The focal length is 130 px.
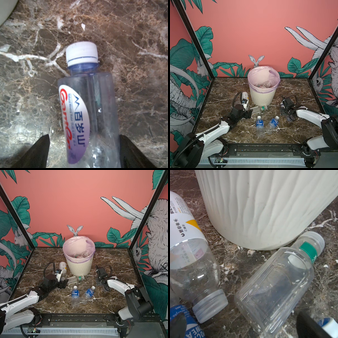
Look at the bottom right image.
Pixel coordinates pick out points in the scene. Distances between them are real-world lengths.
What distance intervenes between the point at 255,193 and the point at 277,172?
28 millimetres

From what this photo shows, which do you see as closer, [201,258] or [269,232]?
[201,258]

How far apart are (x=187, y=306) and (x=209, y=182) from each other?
160 mm

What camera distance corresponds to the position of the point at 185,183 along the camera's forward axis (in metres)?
0.279

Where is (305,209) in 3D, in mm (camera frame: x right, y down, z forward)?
(58, -49, 150)

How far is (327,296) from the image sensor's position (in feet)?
0.731

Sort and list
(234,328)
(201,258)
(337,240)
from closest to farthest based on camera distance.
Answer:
1. (201,258)
2. (234,328)
3. (337,240)

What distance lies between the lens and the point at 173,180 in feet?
0.905

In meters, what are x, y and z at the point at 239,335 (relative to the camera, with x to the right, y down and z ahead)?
(-0.021, 0.102, 0.175)

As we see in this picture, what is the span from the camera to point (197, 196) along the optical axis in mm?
267

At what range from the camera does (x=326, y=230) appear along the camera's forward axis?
28.7cm

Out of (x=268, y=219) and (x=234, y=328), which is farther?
(x=234, y=328)

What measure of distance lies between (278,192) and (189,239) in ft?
0.379

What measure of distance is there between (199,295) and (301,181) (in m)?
0.151

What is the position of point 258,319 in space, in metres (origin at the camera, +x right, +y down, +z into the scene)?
(0.004, 0.065, 0.139)

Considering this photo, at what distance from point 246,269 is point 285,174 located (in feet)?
0.481

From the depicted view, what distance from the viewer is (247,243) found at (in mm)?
214

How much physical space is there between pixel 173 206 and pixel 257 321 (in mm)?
175

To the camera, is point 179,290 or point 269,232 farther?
point 269,232

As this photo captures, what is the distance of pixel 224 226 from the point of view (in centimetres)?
19.8

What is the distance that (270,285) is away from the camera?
15.3 cm

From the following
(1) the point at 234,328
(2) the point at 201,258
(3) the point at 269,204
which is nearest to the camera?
(3) the point at 269,204

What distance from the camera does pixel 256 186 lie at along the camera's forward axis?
0.117m
